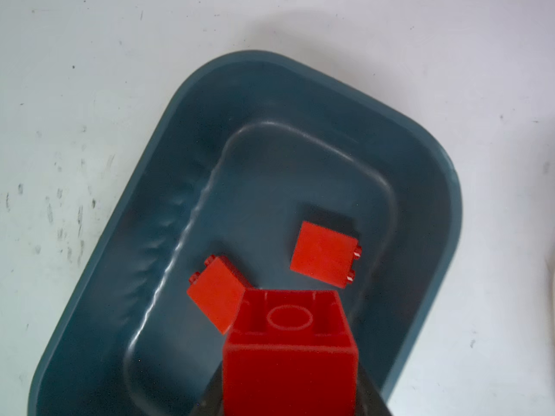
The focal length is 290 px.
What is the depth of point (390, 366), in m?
0.139
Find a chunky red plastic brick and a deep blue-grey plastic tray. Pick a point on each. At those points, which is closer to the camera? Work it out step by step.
Chunky red plastic brick: pixel (289, 351), depth: about 6.9 cm
Deep blue-grey plastic tray: pixel (272, 150), depth: about 21.2 cm
Depths: 6.9 < 21.2
Closer: chunky red plastic brick
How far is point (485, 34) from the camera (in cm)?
21.0
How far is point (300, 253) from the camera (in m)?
0.194
